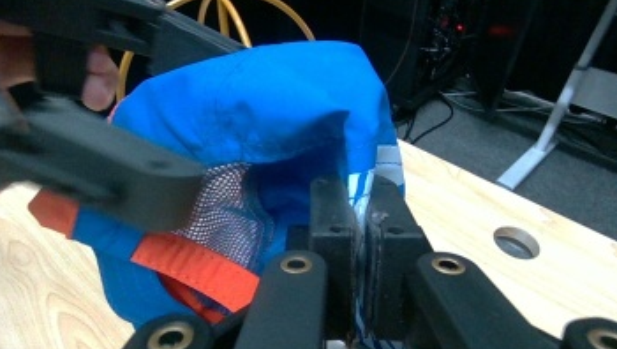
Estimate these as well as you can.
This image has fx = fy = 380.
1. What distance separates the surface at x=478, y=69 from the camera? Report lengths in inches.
72.2
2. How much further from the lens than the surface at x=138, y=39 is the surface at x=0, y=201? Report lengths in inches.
12.3
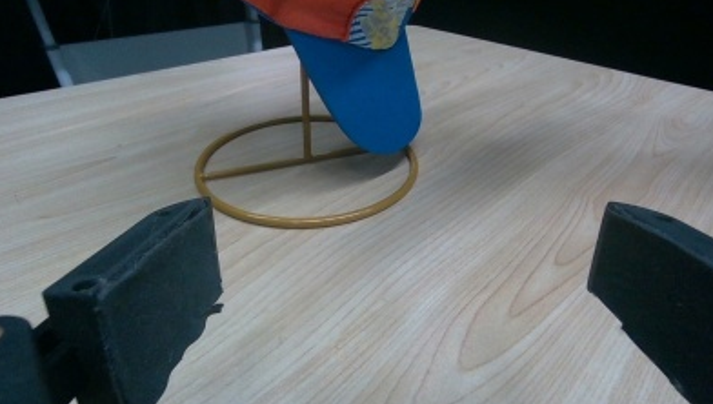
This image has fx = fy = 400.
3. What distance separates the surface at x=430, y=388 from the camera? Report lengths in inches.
5.9
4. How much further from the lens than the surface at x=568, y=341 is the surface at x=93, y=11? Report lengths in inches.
55.6
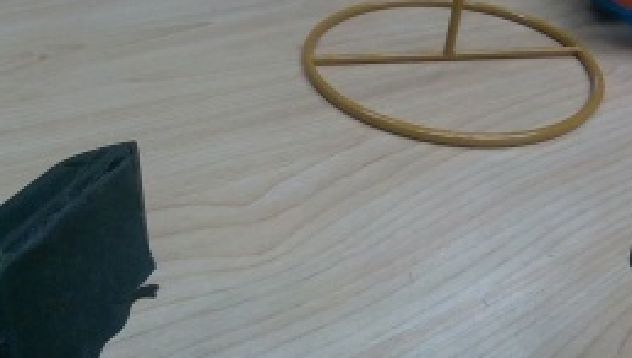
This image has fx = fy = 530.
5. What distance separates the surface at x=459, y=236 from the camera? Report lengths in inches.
7.4
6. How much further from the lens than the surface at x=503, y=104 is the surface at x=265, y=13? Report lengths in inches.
3.2
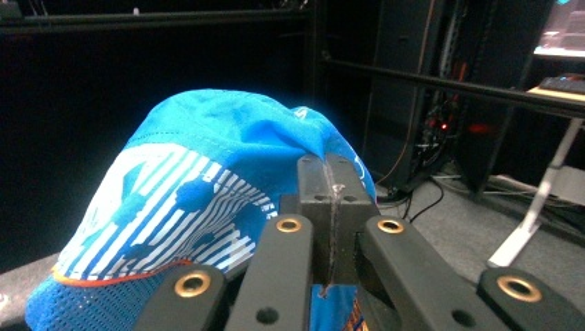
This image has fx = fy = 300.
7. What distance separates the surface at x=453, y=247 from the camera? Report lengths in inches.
55.4
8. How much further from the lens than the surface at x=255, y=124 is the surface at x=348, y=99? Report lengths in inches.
57.3
